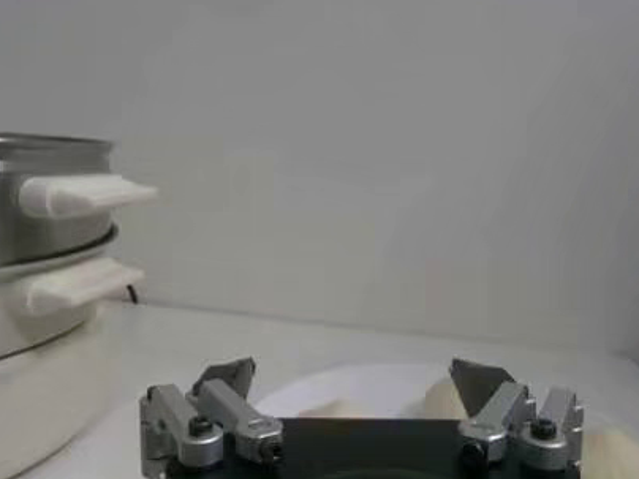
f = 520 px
So how far away from us is the surface at (405, 296) in this picture (centimetres)? Number only. -> 64.4
Does the surface at (548, 138) fall at a range of less than 46 centimetres from the camera? Write 1 for yes and 0 for no. -> 0
I want the one farther from the camera, the surface at (136, 476) or the surface at (203, 106). -> surface at (203, 106)
How far is the surface at (200, 209) from where the picture was taken (centimetres)? Number only. -> 67.6
